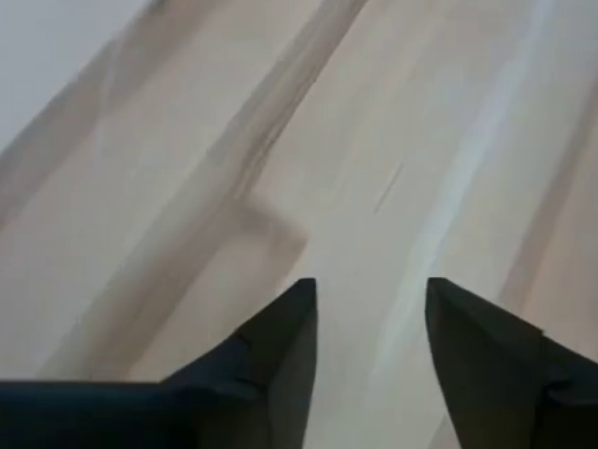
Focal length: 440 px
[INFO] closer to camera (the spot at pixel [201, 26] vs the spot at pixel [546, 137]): the spot at pixel [201, 26]
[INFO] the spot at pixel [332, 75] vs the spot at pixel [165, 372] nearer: the spot at pixel [165, 372]
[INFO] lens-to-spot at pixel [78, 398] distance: 3.6 cm
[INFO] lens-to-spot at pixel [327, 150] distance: 15.5 cm
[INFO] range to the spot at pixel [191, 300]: 13.2 cm
